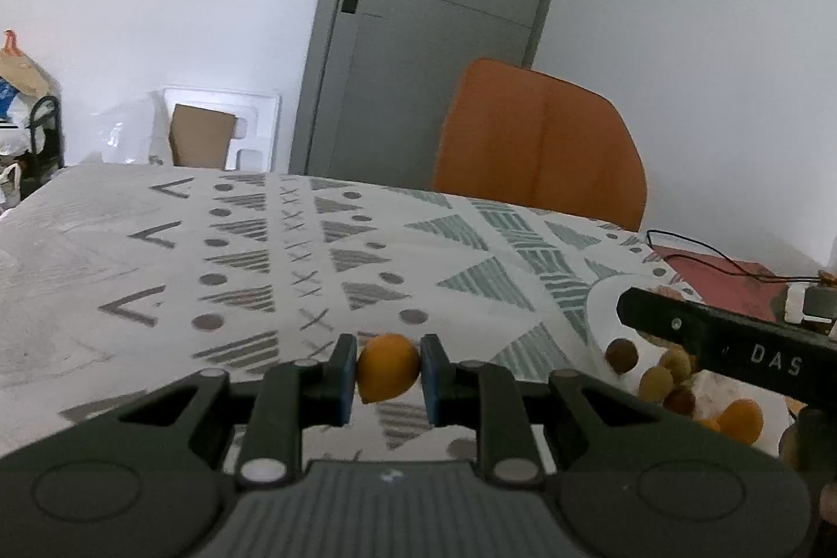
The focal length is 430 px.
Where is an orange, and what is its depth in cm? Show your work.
Position in the image: (389, 361)
Opposite edges: (380, 335), (394, 396)
Size in the image = √((394 − 380)² + (396 − 335)²) = 63 px
True size ≈ 2.0 cm
Distance from the camera = focal length × true size / size in the image = 430 × 2.0 / 63 = 13.7 cm
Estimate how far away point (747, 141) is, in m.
0.721
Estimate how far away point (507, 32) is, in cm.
154.6
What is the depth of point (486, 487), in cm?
5.5
